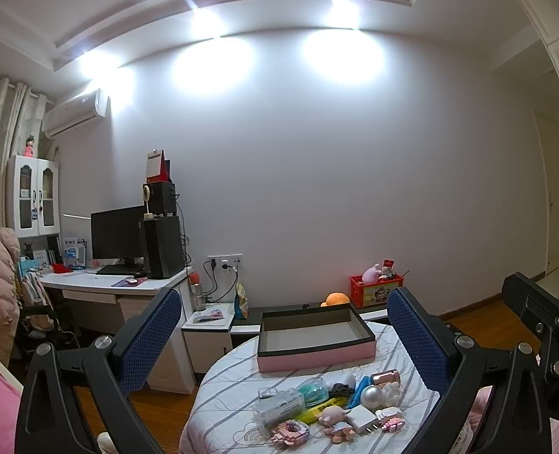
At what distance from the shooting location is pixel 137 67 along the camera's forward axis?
160.9cm

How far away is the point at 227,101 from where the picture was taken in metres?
1.616

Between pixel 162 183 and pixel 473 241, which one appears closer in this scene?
pixel 162 183

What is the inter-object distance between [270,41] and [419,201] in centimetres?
171.1

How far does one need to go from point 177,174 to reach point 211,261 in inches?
26.02

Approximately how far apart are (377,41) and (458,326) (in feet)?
8.157

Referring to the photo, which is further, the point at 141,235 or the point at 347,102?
the point at 347,102

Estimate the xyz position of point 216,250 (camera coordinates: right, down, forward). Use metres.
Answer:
(-0.433, 0.164, 1.676)

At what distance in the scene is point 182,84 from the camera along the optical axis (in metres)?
1.612

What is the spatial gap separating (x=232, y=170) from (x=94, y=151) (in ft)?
4.333

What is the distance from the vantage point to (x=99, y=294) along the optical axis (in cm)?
114.0

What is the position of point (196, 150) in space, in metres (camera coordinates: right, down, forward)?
(-0.590, -0.535, 1.638)

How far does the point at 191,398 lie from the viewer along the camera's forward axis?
118.1cm

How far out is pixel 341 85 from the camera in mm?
1600

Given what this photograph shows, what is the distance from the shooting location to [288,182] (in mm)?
1644

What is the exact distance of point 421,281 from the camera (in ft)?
5.511

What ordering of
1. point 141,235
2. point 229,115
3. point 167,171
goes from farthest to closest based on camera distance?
point 229,115
point 167,171
point 141,235

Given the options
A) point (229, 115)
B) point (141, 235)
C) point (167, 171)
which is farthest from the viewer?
point (229, 115)

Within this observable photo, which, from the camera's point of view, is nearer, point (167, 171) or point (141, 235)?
point (141, 235)

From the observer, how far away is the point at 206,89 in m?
1.613

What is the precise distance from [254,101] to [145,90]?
0.962m

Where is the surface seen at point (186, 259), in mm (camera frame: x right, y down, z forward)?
(-652, 232, 1659)

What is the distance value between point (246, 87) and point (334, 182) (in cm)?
94.3
